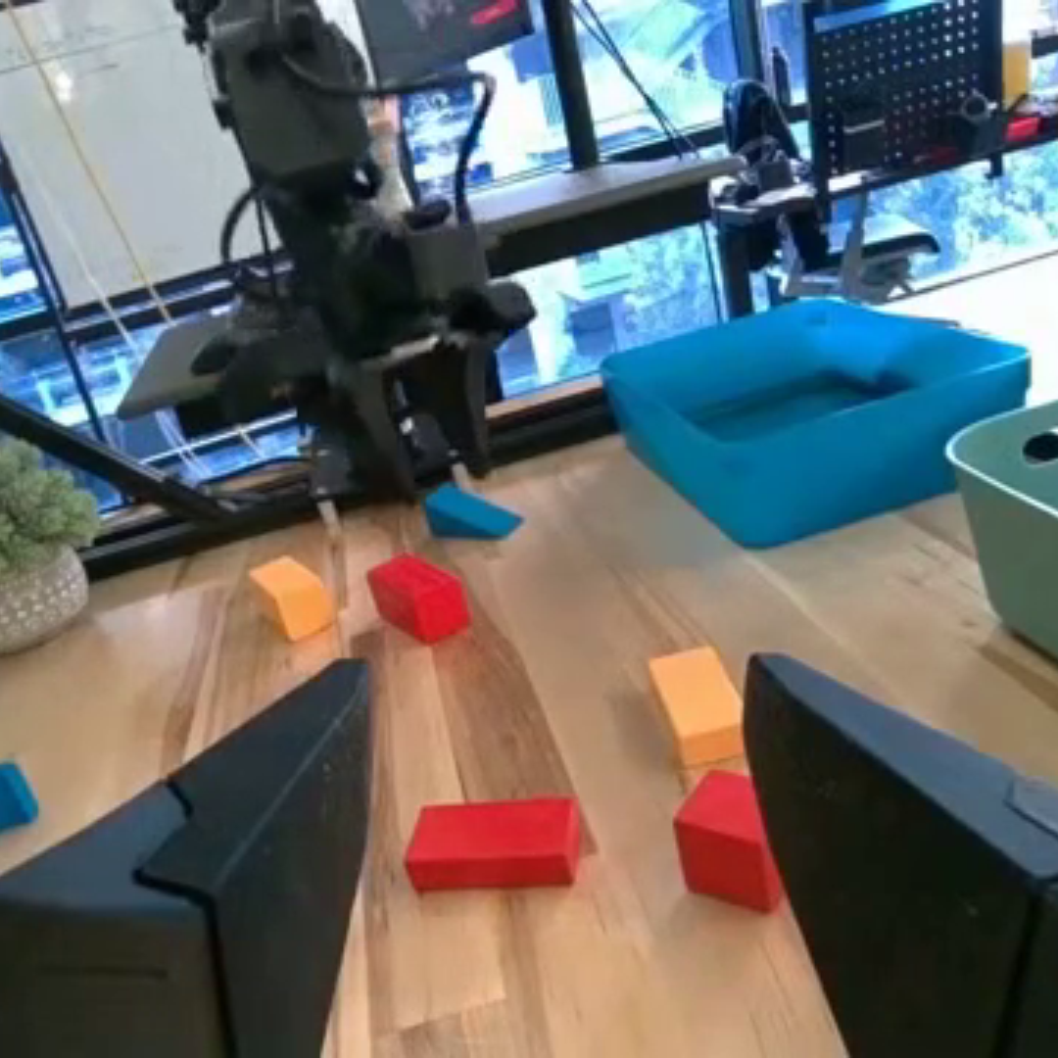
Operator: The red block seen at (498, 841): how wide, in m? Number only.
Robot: 0.030
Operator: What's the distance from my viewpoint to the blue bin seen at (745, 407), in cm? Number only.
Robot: 74.5
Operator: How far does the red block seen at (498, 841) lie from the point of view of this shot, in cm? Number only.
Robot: 33.9
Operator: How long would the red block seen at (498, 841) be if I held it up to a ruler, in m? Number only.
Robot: 0.062
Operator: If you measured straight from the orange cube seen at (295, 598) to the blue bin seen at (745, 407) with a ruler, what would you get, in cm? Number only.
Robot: 39.1
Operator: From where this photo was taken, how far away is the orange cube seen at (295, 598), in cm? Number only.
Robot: 55.8
